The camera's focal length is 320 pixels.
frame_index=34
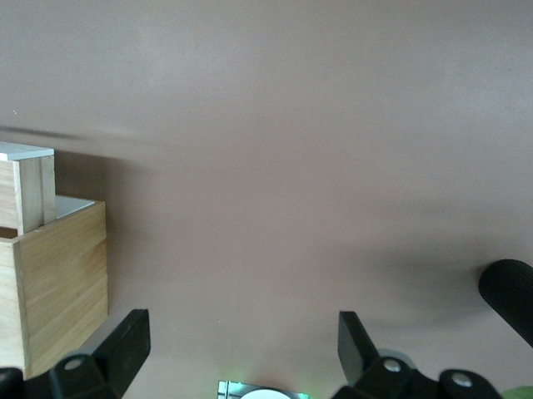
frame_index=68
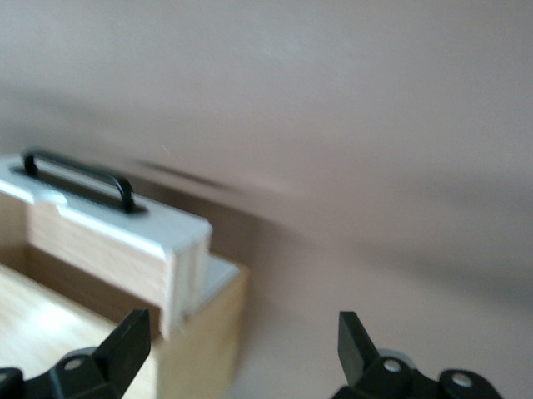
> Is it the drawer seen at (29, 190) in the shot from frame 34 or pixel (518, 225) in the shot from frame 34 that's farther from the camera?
pixel (518, 225) in the shot from frame 34
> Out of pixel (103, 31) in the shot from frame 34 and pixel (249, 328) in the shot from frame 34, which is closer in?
pixel (103, 31) in the shot from frame 34
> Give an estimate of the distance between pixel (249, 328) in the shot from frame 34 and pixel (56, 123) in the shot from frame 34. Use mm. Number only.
526
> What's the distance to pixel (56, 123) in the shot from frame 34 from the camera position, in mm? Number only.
571
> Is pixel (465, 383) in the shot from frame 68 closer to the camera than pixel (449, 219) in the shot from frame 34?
yes
